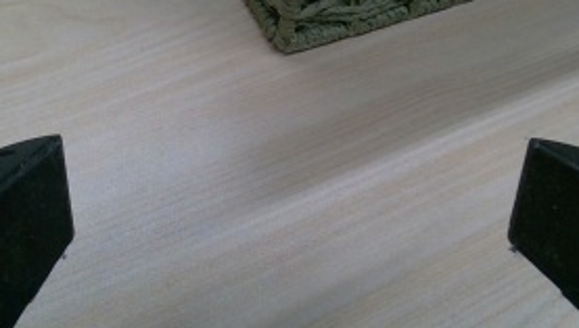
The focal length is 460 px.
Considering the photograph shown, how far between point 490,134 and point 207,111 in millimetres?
108

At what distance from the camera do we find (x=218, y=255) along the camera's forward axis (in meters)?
0.140

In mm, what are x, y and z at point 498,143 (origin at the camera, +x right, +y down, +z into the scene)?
(79, -8, 178)

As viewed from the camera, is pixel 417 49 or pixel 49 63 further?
pixel 417 49

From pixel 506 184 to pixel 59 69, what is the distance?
17.0 cm

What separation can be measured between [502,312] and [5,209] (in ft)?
0.464

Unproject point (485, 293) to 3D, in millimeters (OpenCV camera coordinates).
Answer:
(62, 41, 149)

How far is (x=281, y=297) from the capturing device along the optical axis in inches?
5.39

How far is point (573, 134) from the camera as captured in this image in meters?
0.185

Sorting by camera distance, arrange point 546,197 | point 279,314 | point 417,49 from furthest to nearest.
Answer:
point 417,49, point 279,314, point 546,197

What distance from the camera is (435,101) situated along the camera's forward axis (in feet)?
0.601

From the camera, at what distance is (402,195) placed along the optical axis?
161mm

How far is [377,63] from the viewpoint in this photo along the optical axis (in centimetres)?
18.8

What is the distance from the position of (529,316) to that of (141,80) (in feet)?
0.504

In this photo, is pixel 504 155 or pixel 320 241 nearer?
pixel 320 241

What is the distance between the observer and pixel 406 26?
20.2cm

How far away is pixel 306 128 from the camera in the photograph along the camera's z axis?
167mm

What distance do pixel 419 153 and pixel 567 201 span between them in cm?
8.9

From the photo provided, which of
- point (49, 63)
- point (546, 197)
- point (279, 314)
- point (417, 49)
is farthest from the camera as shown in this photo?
point (417, 49)

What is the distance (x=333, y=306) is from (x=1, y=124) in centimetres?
12.5

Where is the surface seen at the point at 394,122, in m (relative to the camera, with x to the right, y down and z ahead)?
(0.039, -0.016, 0.175)

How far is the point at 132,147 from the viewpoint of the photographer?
15.2 centimetres
